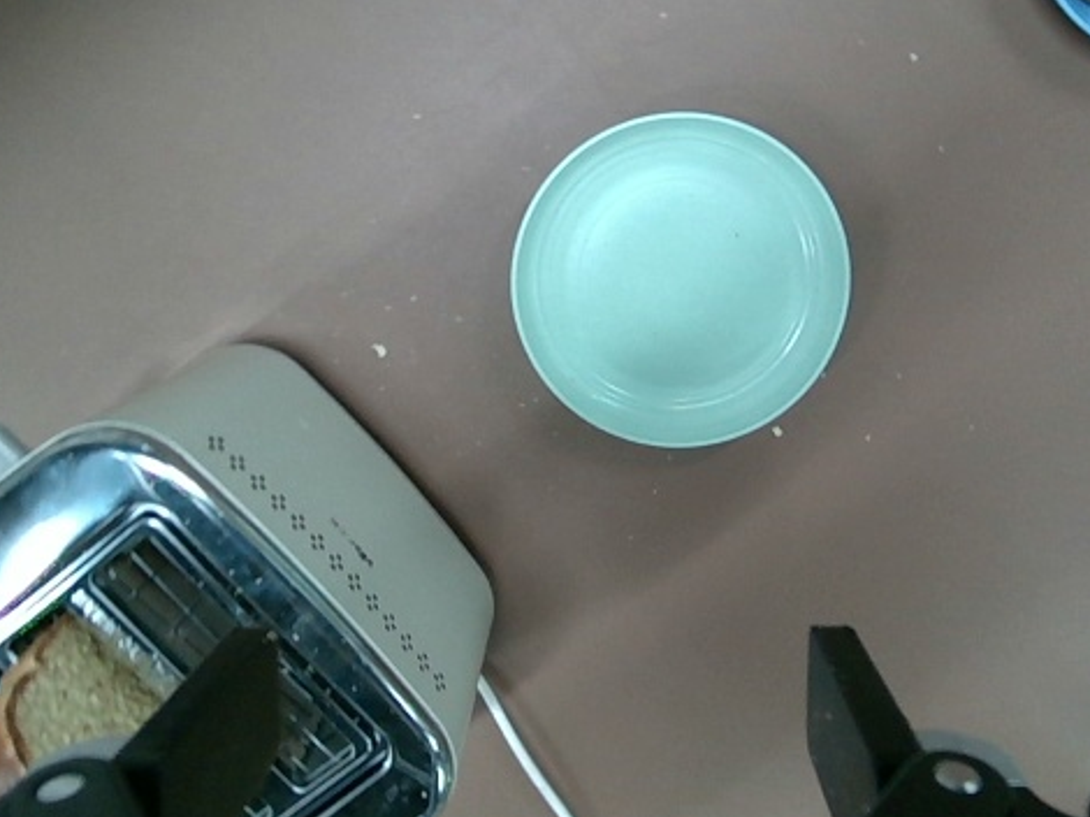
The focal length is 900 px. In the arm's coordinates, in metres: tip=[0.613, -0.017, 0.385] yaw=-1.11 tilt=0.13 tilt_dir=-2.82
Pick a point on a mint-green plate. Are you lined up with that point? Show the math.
Mint-green plate: pixel (680, 254)
Spot straight below the gripper: (598, 268)
Error right in the picture ≈ 0.050 m
Error up in the picture ≈ 0.008 m
Picture right, in the arm's axes = (cos(yaw), sin(yaw)) = (cos(-1.11), sin(-1.11)) = (0.445, -0.896)
Picture up, in the arm's axes = (-sin(yaw), cos(yaw)) = (0.896, 0.445)
Move = error right · picture right + error up · picture up = 0.050 · (0.445, -0.896) + 0.008 · (0.896, 0.445) = (0.029, -0.041) m
Target = tip + move = (0.613, -0.017) + (0.029, -0.041) = (0.642, -0.058) m
Length of the move = √(0.029² + (-0.041)²) = 0.050 m
Lined up (within 0.02 m)? 0.050 ≥ 0.02, so no
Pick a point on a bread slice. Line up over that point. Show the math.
Bread slice: pixel (68, 695)
Spot straight below the gripper: (598, 268)
Error right in the picture ≈ -0.229 m
Error up in the picture ≈ -0.149 m
Picture right, in the arm's axes = (cos(yaw), sin(yaw)) = (cos(-1.11), sin(-1.11)) = (0.445, -0.896)
Picture up, in the arm's axes = (-sin(yaw), cos(yaw)) = (0.896, 0.445)
Move = error right · picture right + error up · picture up = -0.229 · (0.445, -0.896) + (-0.149) · (0.896, 0.445) = (-0.235, 0.139) m
Target = tip + move = (0.613, -0.017) + (-0.235, 0.139) = (0.378, 0.122) m
Length of the move = √((-0.235)² + 0.139²) = 0.273 m
Lined up before moving (within 0.02 m)? 0.273 ≥ 0.02, so no
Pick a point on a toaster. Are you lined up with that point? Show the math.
Toaster: pixel (221, 504)
Spot straight below the gripper: (598, 268)
Error right in the picture ≈ -0.162 m
Error up in the picture ≈ -0.070 m
Picture right, in the arm's axes = (cos(yaw), sin(yaw)) = (cos(-1.11), sin(-1.11)) = (0.445, -0.896)
Picture up, in the arm's axes = (-sin(yaw), cos(yaw)) = (0.896, 0.445)
Move = error right · picture right + error up · picture up = -0.162 · (0.445, -0.896) + (-0.070) · (0.896, 0.445) = (-0.135, 0.114) m
Target = tip + move = (0.613, -0.017) + (-0.135, 0.114) = (0.478, 0.097) m
Length of the move = √((-0.135)² + 0.114²) = 0.177 m
Lined up (within 0.02 m)? 0.177 ≥ 0.02, so no
